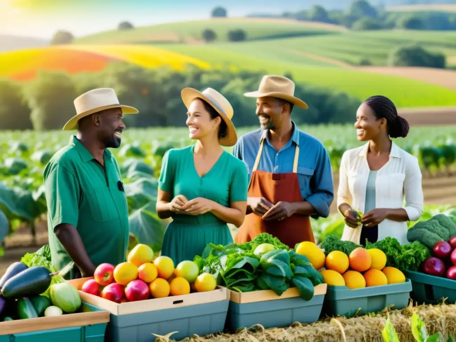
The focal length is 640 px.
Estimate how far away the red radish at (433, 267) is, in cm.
381.8
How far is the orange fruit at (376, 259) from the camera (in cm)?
364.6
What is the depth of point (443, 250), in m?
3.87
